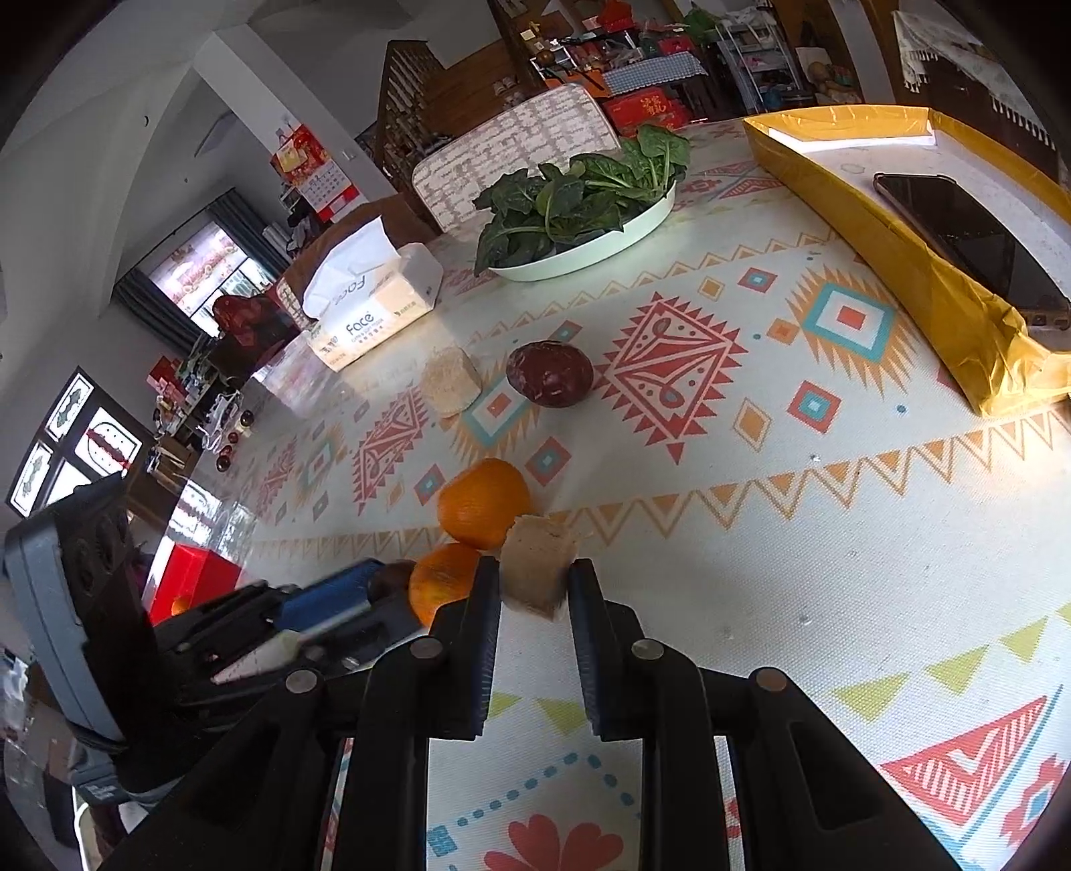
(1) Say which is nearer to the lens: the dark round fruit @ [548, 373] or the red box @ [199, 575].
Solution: The dark round fruit
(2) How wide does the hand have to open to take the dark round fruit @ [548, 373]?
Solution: About 30 millimetres
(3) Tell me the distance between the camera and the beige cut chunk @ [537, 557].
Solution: About 114 millimetres
